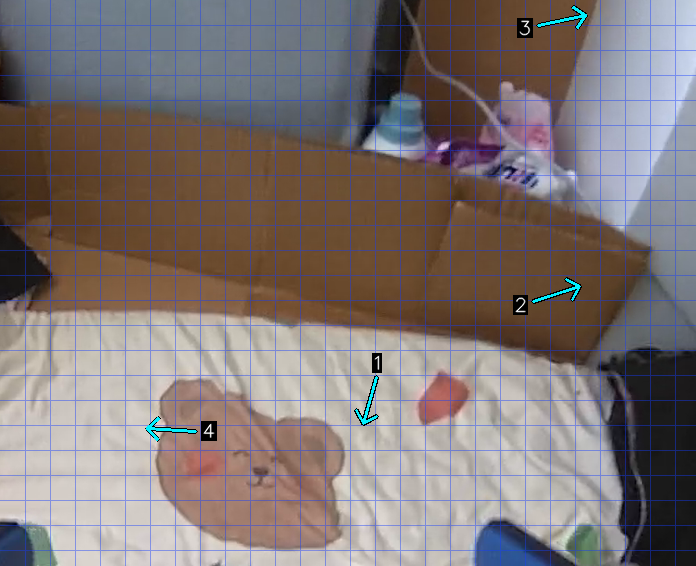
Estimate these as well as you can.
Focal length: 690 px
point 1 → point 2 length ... 290 mm
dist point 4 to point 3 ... 791 mm
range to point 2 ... 760 mm
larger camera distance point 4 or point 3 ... point 3
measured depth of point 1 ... 729 mm
